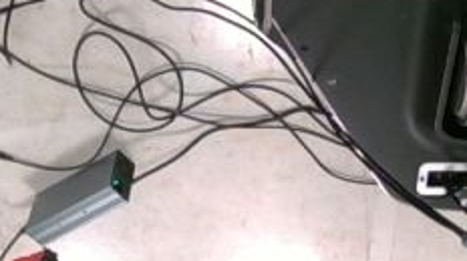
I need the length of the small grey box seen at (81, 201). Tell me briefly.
About 0.23 m.
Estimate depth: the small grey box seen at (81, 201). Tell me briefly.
Somewhere near 1.39 m.
